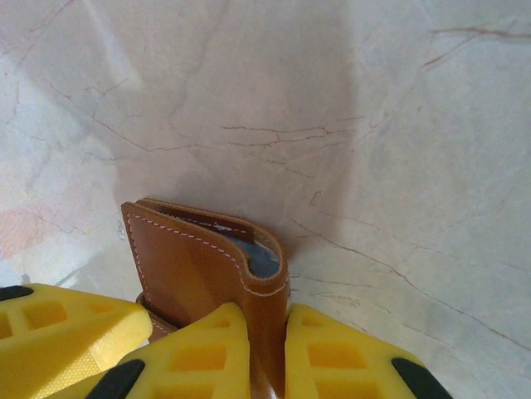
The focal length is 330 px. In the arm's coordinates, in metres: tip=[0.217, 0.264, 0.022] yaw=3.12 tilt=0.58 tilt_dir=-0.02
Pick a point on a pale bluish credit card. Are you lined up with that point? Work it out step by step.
Pale bluish credit card: at (263, 258)
Where the gripper would land: (288, 296)
Offset right in the image: about 0.001 m
Offset up in the image: about 0.023 m
Image right, in the arm's axes = (cos(yaw), sin(yaw)) = (cos(3.12), sin(3.12)) = (-1.000, 0.022)
Image up, in the arm's axes = (-sin(yaw), cos(yaw)) = (-0.022, -1.000)
Move = offset right * image right + offset up * image up = 0.001 * (-1.000, 0.022) + 0.023 * (-0.022, -1.000) = (-0.002, -0.023) m
Goal = tip + move = (0.217, 0.264) + (-0.002, -0.023) = (0.215, 0.241) m
Length of the move = sqrt((-0.002)^2 + (-0.023)^2) = 0.023 m
Lined up (within 0.02 m)? 0.023 >= 0.02, so no
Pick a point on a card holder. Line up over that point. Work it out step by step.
Card holder: at (182, 258)
Where the gripper would land: (288, 296)
Offset right in the image: about -0.027 m
Offset up in the image: about 0.014 m
Image right, in the arm's axes = (cos(yaw), sin(yaw)) = (cos(3.12), sin(3.12)) = (-1.000, 0.022)
Image up, in the arm's axes = (-sin(yaw), cos(yaw)) = (-0.022, -1.000)
Move = offset right * image right + offset up * image up = -0.027 * (-1.000, 0.022) + 0.014 * (-0.022, -1.000) = (0.027, -0.015) m
Goal = tip + move = (0.217, 0.264) + (0.027, -0.015) = (0.244, 0.249) m
Length of the move = sqrt(0.027^2 + (-0.015)^2) = 0.031 m
Already lined up (within 0.02 m)? 0.031 >= 0.02, so no
